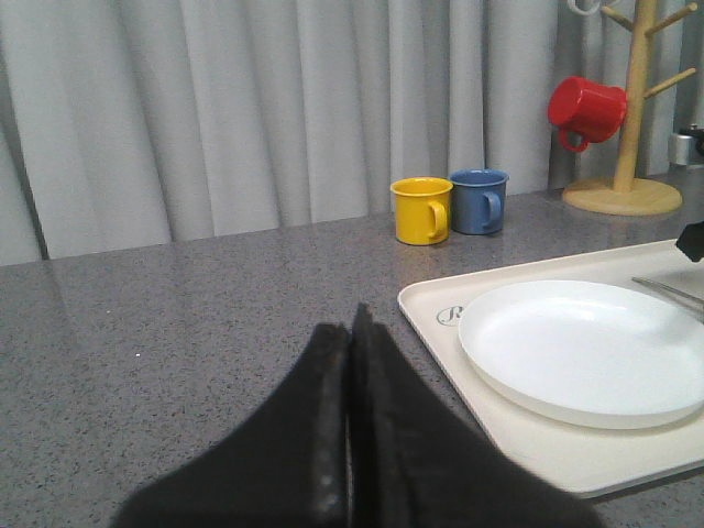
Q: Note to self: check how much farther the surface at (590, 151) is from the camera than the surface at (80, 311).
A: 27.0cm.
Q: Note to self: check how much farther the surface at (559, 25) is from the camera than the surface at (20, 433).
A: 36.8cm.
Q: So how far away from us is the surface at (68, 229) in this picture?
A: 69.7cm.
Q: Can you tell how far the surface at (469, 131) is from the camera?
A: 77.1cm.
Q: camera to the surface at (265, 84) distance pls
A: 70.2cm.
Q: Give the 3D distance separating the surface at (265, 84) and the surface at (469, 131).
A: 29.1cm.
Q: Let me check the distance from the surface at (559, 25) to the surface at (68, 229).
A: 71.3cm.
